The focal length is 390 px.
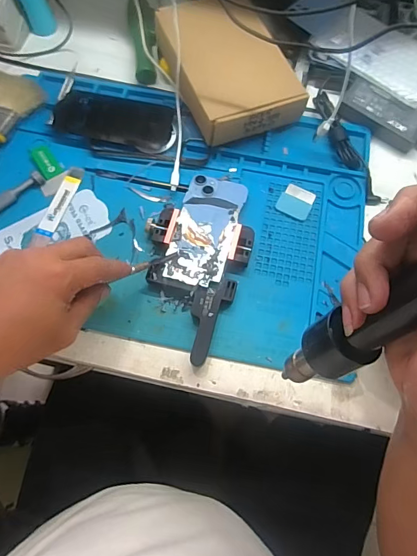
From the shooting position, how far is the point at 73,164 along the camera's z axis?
1.581ft

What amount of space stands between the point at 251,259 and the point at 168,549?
272mm

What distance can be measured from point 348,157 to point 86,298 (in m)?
0.354

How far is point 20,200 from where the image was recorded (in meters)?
0.463

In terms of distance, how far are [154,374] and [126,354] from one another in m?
0.035

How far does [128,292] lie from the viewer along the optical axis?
0.431 metres

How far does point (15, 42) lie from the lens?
0.534 meters

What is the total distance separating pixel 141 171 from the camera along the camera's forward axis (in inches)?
18.52

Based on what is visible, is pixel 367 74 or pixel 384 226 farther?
pixel 367 74

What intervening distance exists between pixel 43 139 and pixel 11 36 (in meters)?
0.174

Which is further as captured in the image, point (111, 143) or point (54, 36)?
point (54, 36)

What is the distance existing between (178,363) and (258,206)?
0.201 meters

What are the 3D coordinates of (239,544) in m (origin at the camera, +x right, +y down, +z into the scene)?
(0.029, 0.235, 0.372)

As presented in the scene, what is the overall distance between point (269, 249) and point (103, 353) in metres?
0.211

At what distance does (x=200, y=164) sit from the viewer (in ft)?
1.530

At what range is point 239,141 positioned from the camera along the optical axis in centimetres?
48.6

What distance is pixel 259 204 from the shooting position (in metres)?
0.460

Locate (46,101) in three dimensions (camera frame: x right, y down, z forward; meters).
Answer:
(-0.212, -0.234, 0.500)

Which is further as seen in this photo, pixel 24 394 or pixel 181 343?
pixel 24 394

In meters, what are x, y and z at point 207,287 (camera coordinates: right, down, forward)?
(0.000, 0.007, 0.409)

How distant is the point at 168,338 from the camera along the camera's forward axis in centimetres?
41.7

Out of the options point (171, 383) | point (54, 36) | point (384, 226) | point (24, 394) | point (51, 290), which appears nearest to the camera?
point (384, 226)

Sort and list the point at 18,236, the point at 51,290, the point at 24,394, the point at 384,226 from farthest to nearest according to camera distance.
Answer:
the point at 24,394
the point at 18,236
the point at 51,290
the point at 384,226
